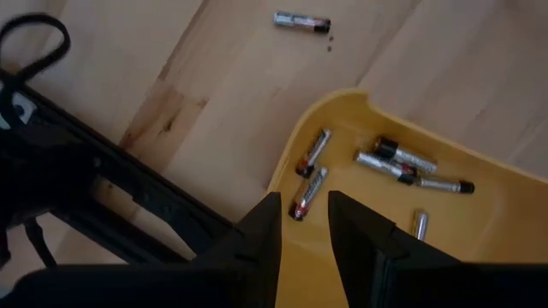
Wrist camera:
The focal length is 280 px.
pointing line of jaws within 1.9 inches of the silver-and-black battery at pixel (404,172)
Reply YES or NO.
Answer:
NO
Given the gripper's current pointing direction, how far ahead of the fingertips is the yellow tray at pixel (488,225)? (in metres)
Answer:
That'd be 0.100 metres.
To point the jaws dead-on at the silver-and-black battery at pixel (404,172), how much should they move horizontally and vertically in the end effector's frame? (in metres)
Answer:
It's 0.089 metres right and 0.030 metres down.
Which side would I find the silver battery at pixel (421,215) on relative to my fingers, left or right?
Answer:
Pretty sure it's right.
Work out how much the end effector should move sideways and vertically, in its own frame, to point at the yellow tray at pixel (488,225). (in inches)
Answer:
Move 6.6 inches right and 3.1 inches down.
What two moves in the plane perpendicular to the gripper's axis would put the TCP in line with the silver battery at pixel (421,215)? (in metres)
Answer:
Shift 0.111 metres right and 0.069 metres down.
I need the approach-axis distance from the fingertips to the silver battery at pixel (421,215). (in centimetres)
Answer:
About 10.2 centimetres, forward only.
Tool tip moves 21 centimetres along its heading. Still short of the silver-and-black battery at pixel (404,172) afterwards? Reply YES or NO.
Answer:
NO
